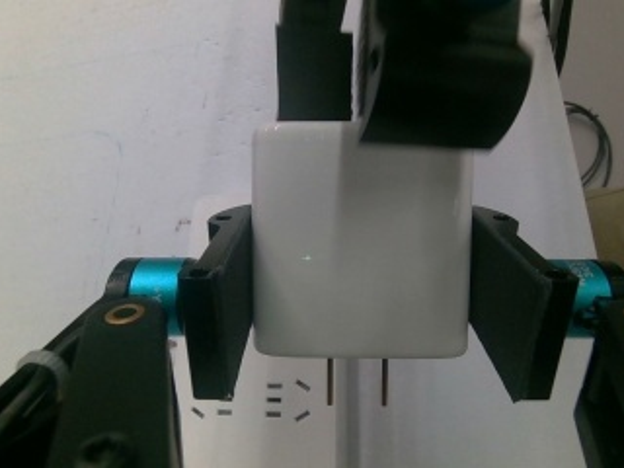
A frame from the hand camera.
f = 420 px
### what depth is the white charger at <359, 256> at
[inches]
It's about 3.3in away.

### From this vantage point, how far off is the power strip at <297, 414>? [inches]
Roughly 7.8in from the viewpoint.

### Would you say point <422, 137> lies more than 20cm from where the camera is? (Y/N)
N

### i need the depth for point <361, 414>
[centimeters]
Roughly 21.7cm.

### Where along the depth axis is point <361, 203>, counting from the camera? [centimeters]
8.4cm or so.

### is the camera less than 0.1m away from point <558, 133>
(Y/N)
N

